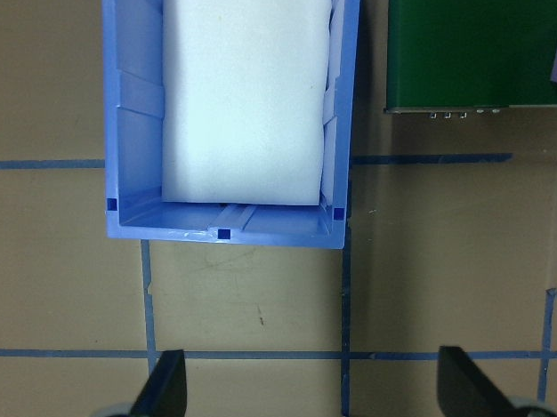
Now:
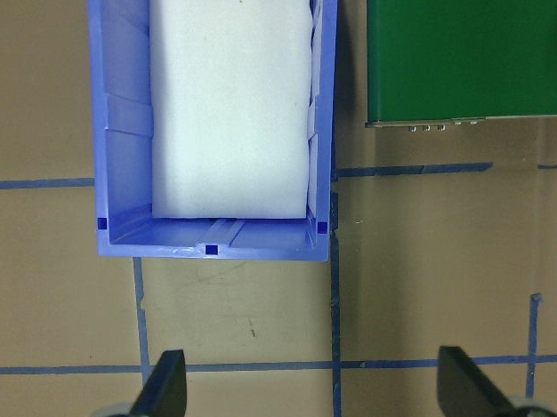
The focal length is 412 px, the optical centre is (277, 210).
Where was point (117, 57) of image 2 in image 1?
[130, 33]
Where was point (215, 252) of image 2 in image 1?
[228, 237]
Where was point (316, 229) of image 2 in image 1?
[332, 216]
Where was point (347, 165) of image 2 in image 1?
[362, 152]
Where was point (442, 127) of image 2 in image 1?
[463, 114]
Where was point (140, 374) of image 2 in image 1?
[145, 360]
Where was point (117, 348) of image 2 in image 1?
[124, 333]
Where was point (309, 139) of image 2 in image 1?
[324, 124]
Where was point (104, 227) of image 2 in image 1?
[114, 208]
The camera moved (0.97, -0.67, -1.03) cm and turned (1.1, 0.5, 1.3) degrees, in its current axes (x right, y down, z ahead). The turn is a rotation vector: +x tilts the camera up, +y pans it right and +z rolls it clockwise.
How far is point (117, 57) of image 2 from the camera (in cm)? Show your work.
Same point in image 1: (130, 33)
Lens distortion: small
Corrected for the turn = (130, 33) rotated by (-1.1, -0.5, -1.3) degrees = (123, 45)
Parallax in y = 45 - 57 = -12 px
Pixels from centre = 45 - 210 = -165 px
Depth = (focal length * move down - pixels from centre * move ahead) / parallax = (412 * (-0.67) - (-165) * (-1.03)) / (-12) = (-276.04 - 169.95) / (-12) = -445.99 / (-12) = 37.2 cm
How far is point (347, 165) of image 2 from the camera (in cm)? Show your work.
Same point in image 1: (362, 152)
Lens distortion: small
Corrected for the turn = (362, 152) rotated by (-1.1, -0.5, -1.3) degrees = (357, 158)
Parallax in x = 357 - 347 = 10 px
Pixels from centre = 357 - 277 = 80 px
Depth = (focal length * move right - pixels from centre * move ahead) / parallax = (412 * 0.97 - 80 * (-1.03)) / 10 = (399.64 - (-82.4)) / 10 = 482.04 / 10 = 48.2 cm
